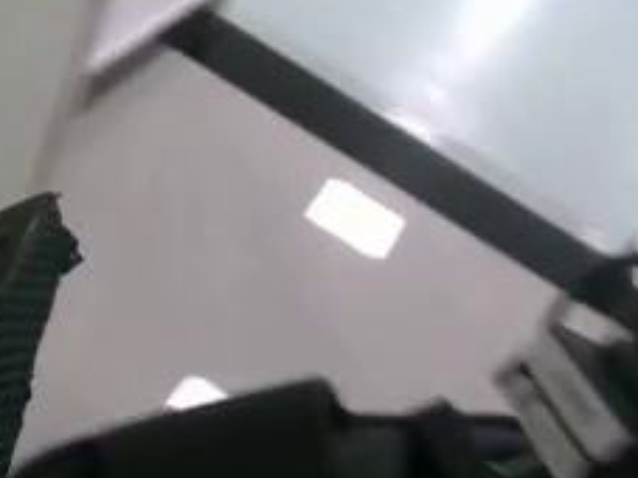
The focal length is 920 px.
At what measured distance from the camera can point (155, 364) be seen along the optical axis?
3.208 ft

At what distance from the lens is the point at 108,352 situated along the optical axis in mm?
960

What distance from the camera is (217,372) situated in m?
1.000

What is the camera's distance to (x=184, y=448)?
0.257m

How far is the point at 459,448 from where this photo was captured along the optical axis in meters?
0.275
